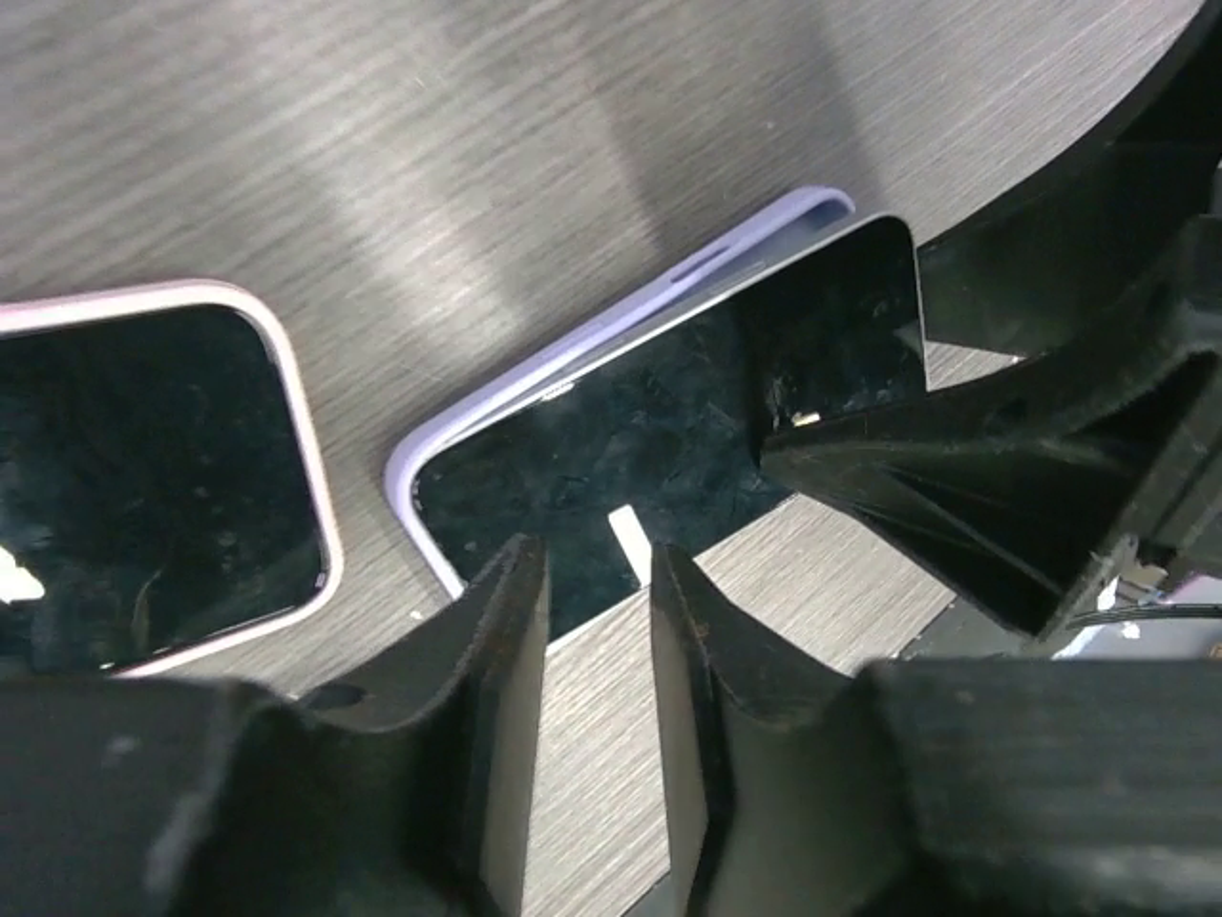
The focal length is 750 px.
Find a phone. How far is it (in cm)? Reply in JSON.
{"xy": [631, 457], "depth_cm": 19.7}
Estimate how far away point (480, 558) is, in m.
0.18
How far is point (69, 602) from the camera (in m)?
0.14
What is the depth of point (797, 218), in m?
0.21
